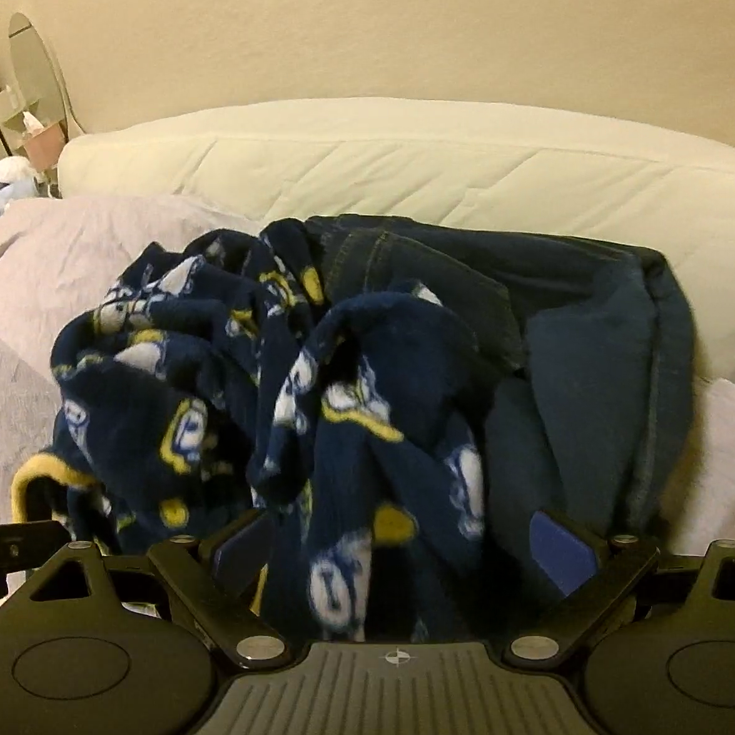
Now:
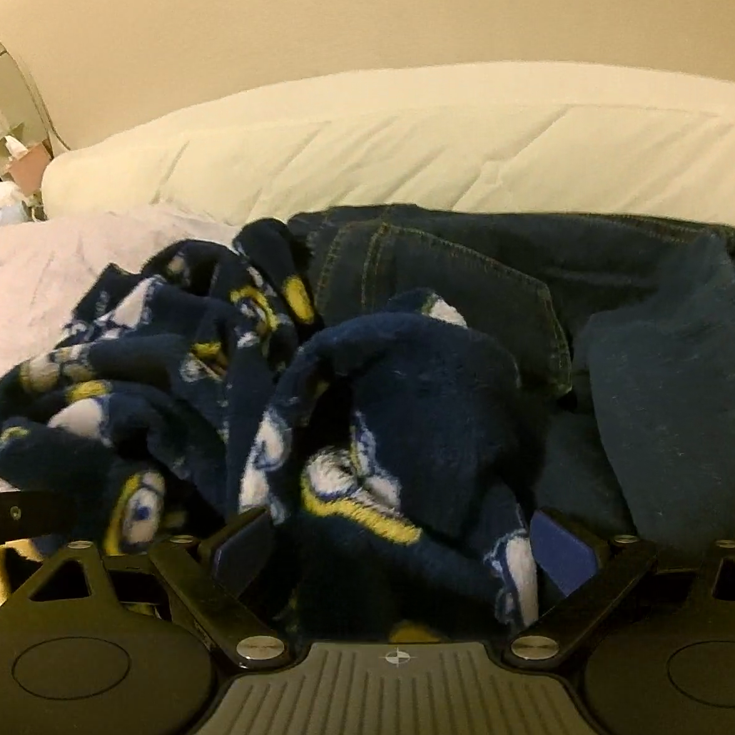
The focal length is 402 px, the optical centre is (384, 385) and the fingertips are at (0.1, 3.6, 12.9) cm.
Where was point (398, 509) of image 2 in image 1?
[388, 422]
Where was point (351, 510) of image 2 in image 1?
[357, 417]
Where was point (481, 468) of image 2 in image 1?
[445, 399]
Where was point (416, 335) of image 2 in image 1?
[408, 308]
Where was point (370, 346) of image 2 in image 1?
[376, 312]
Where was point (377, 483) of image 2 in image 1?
[374, 406]
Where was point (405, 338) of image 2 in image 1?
[401, 309]
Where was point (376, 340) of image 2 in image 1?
[381, 309]
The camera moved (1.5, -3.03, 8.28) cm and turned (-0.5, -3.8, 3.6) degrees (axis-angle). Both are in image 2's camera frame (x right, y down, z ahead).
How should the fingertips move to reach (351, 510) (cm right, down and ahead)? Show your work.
Same point in image 1: (357, 417)
Lens distortion: small
Corrected for the turn = (357, 417) rotated by (0.5, 3.8, -3.6) degrees = (386, 414)
Disparity in y = 414 - 510 = -96 px
Pixels from centre = 414 - 385 = 29 px
Depth = (focal length * move down - pixels from centre * move ahead) / disparity = (402 * (-3.03) - 29 * 8.28) / (-96) = (-1218.06 - 240.12) / (-96) = -1458.18 / (-96) = 15.2 cm
Right of the camera ~ -1.3 cm
Down from the camera ~ 4.9 cm
Offset = (right, down, depth) - fingertips = (-1.3, 4.9, 15.2) - (0.1, 3.6, 12.9) = (-1.4, 1.3, 2.3) cm
Is that point where the fingertips would close? no
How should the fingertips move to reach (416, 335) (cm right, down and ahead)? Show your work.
Same point in image 1: (408, 308)
Lens distortion: too large to triangulate
Depth ~ 15.0 cm
Right of the camera = (x - centre x) * depth / focal length = (416 - 384) * 15.0 / 402 = 1.2 cm
Down from the camera = (y - centre y) * depth / focal length = (335 - 385) * 15.0 / 402 = -1.9 cm
Offset = (right, down, depth) - fingertips = (1.2, -1.9, 15.0) - (0.1, 3.6, 12.9) = (1.1, -5.5, 2.1) cm
Is that point where the fingertips would close? no
